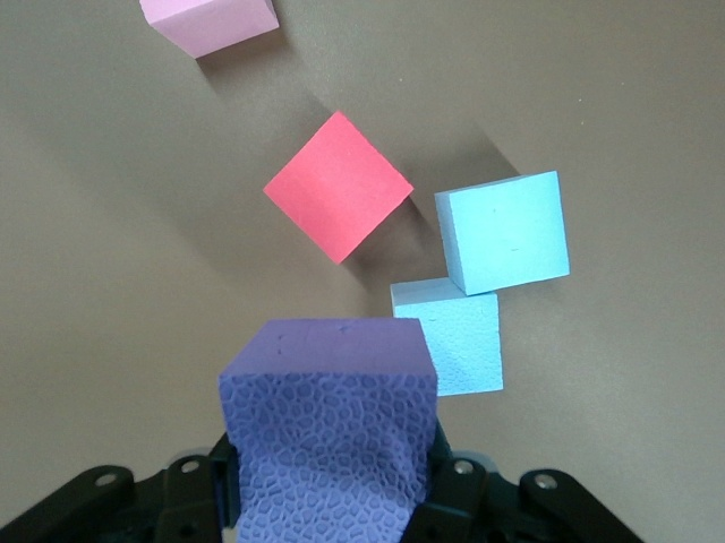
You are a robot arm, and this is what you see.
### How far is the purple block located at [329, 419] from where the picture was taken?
4.9 inches.

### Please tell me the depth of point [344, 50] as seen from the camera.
11.3 inches.

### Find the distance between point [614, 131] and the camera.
11.5 inches.

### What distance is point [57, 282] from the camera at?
12.5 inches.

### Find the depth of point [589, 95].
11.4 inches.

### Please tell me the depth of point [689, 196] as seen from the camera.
11.8 inches.

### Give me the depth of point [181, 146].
11.8 inches.

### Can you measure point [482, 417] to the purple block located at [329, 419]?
9.4 inches.

